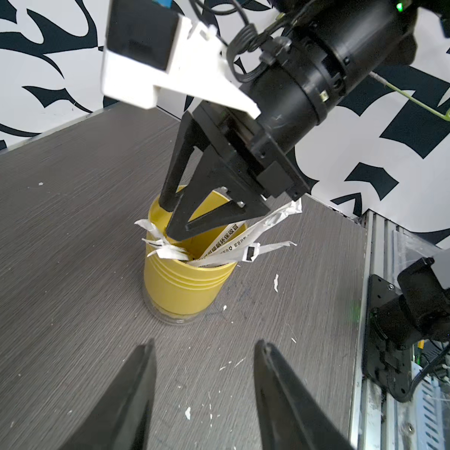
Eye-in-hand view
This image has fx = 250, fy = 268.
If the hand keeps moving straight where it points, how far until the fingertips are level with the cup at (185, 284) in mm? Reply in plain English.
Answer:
Around 144mm forward.
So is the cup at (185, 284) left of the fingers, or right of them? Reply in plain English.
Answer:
For the cup at (185, 284), it's left.
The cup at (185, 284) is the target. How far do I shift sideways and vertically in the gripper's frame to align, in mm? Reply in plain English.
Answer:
Shift 16mm left and 92mm down.
